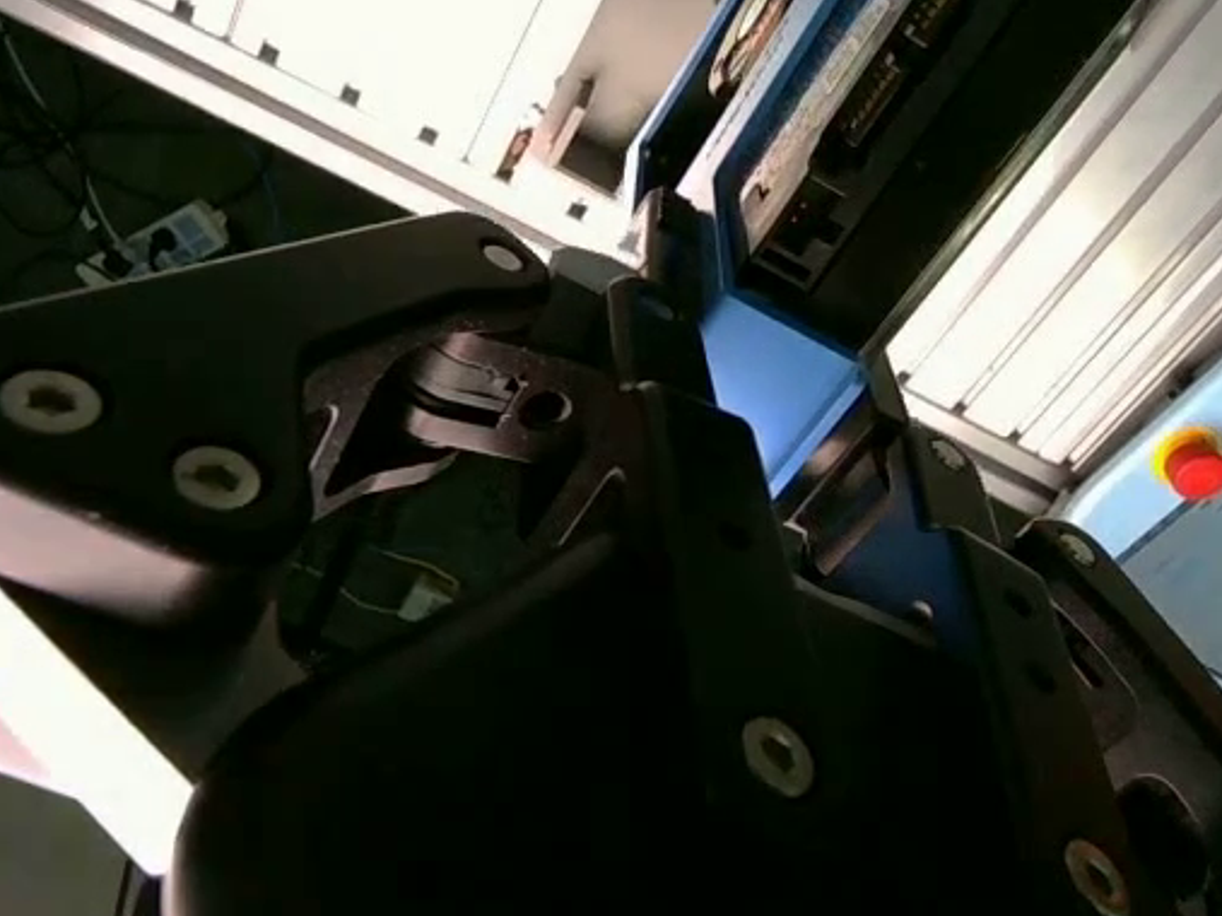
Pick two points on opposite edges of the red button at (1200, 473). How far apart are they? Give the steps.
Actual size ≈ 3.0 cm
Opposite edges: (1175, 448), (1218, 491)
Size in the image = √((1218 − 1175)² + (491 − 448)²) = 61 px
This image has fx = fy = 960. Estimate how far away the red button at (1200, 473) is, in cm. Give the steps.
Distance from the camera = focal length × actual size ÷ size in the image = 960 × 3.0 ÷ 61 = 47.2 cm
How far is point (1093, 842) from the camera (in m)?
0.074
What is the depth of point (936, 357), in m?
0.516
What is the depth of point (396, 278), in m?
0.097
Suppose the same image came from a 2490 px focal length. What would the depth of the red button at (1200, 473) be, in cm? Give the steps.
Distance from the camera = focal length × actual size ÷ size in the image = 2490 × 3.0 ÷ 61 = 122.5 cm
